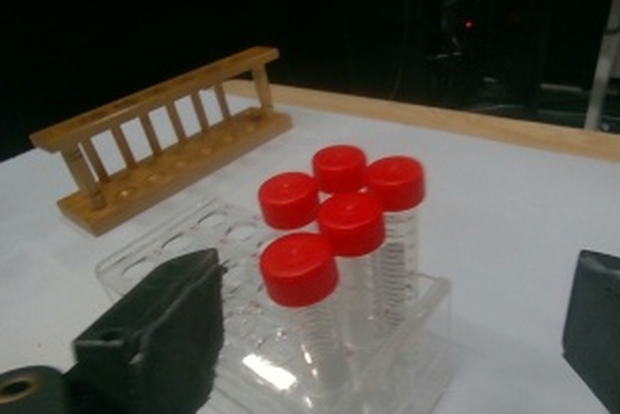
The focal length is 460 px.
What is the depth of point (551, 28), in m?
1.468
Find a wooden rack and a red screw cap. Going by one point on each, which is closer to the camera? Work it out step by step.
Wooden rack: at (118, 194), depth ≈ 40.7 cm
Red screw cap: at (297, 265), depth ≈ 12.1 cm
Compare the depths: 12.1 < 40.7
Closer: red screw cap
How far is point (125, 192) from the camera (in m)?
0.412
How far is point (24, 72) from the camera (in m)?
1.014
